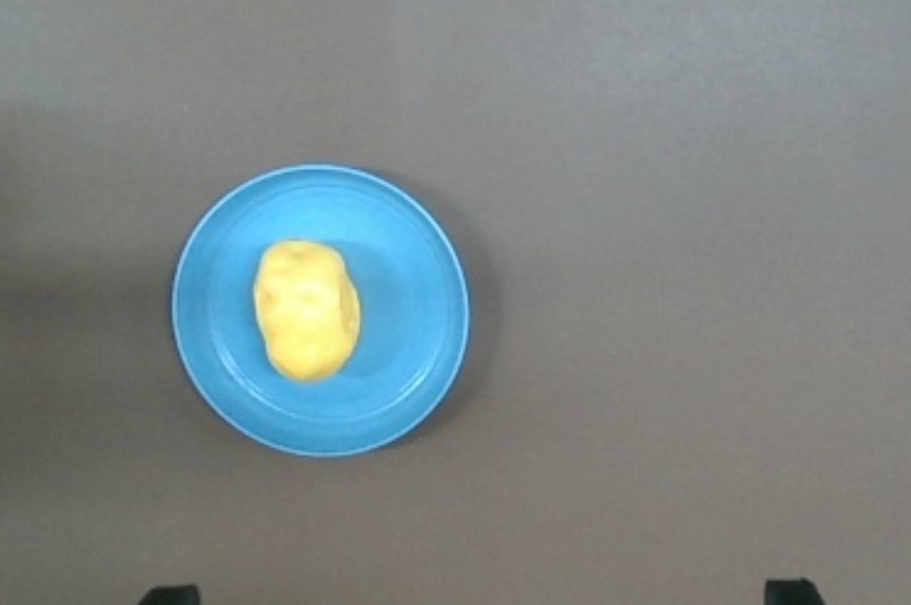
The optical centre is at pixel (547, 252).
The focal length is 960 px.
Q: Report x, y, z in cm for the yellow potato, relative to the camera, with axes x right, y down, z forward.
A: (-15.4, 2.8, 60.1)
